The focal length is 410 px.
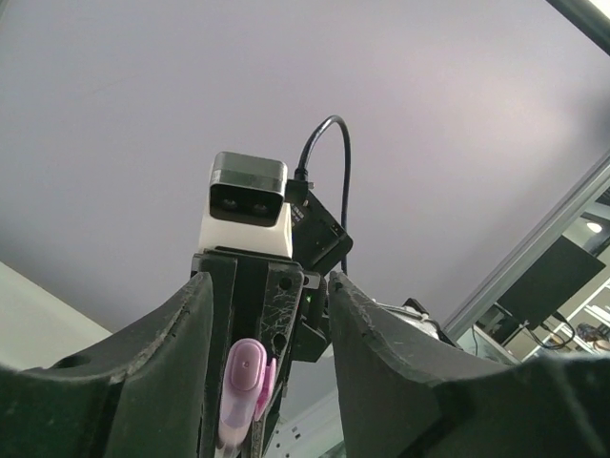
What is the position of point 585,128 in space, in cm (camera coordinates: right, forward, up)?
(49.5, 75.8, 17.8)

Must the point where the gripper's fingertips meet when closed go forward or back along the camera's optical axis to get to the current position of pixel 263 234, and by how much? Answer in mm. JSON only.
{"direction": "forward", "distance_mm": 102}

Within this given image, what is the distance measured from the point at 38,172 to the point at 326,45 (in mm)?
583

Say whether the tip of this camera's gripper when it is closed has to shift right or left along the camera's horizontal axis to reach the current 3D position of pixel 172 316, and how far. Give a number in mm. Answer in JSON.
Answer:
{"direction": "left", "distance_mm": 20}

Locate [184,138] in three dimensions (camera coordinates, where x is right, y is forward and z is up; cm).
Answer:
(-22.2, 73.7, 16.5)

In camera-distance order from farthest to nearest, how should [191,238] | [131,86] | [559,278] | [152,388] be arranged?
1. [559,278]
2. [191,238]
3. [131,86]
4. [152,388]

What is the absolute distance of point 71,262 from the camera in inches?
31.10

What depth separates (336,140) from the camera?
746mm

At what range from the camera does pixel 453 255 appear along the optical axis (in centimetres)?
81.3

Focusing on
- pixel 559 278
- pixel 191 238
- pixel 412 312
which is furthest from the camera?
pixel 559 278

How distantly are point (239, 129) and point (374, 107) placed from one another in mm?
242

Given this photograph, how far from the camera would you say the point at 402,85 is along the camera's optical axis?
726 mm

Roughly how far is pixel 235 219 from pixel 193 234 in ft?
1.87

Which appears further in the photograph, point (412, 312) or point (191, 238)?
point (191, 238)

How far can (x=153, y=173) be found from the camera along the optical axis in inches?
29.57

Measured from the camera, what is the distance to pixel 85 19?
2.217 feet

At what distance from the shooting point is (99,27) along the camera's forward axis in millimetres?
680

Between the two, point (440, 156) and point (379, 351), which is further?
point (440, 156)

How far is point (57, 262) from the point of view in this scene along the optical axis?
78.9 centimetres

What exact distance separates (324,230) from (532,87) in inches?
24.10

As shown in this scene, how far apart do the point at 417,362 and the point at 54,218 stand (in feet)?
2.83

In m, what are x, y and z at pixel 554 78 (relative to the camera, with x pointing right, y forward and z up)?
(0.427, 0.733, 0.258)

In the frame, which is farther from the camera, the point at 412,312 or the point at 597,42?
the point at 597,42

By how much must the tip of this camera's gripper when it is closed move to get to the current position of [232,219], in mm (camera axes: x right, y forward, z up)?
(-31, 94, 24)

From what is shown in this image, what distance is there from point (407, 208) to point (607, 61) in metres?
0.41

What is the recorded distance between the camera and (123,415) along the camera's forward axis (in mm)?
58

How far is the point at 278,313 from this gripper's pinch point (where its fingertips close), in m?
0.09
